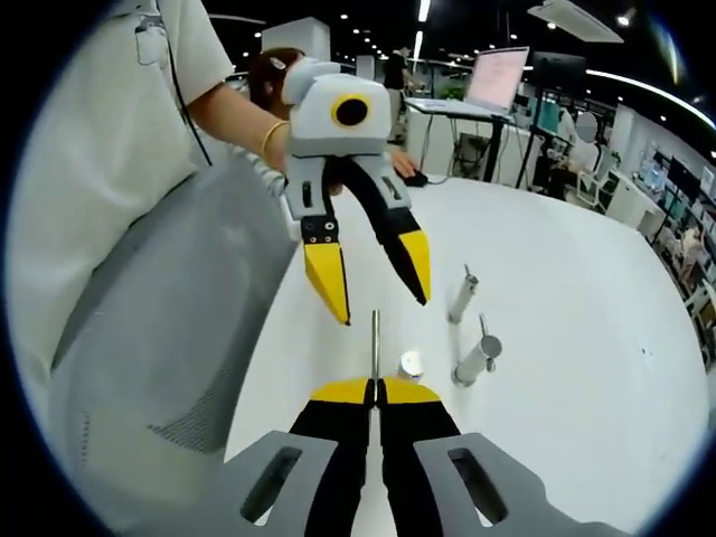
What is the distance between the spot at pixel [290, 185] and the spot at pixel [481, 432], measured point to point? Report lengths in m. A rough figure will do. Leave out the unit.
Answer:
0.25
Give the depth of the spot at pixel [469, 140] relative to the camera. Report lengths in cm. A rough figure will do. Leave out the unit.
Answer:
177
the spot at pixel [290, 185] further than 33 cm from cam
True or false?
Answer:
False.
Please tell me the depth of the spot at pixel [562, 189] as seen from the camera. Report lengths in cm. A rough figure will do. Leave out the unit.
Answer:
156
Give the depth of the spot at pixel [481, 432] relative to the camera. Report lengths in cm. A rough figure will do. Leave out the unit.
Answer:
16
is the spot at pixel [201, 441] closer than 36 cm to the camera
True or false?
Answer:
True.
